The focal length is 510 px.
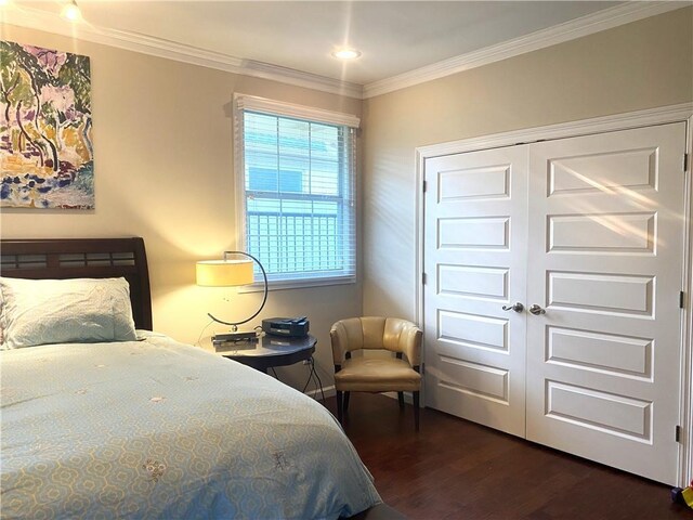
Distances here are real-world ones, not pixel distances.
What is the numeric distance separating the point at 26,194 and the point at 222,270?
1157 millimetres

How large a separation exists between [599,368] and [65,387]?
2759 mm

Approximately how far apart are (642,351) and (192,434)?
2500mm

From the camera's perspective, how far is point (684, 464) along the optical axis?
8.79 feet

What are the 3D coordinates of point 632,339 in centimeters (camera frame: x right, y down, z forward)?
(161, 45, 285)

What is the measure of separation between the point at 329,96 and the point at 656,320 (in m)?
2.86

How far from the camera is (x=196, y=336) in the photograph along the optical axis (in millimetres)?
3525

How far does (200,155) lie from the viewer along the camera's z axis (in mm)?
3510

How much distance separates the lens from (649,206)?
2771 mm

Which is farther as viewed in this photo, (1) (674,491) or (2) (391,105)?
(2) (391,105)

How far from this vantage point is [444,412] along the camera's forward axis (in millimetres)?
3896

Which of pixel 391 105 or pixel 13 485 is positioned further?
pixel 391 105

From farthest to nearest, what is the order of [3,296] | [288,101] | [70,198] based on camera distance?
[288,101] > [70,198] > [3,296]

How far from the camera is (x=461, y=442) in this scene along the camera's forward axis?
11.1ft

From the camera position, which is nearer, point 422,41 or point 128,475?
point 128,475

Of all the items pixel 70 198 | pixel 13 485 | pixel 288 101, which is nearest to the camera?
pixel 13 485

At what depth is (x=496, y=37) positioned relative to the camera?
10.6ft

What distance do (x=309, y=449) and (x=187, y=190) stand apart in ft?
7.86

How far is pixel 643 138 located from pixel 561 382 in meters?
1.51

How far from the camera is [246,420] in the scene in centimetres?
152

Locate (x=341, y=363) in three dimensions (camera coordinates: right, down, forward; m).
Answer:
(-0.03, 0.74, 3.63)

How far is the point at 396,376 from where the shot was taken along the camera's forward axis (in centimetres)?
343

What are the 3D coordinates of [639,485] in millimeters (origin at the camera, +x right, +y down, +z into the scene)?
(1595, 1229, 2771)
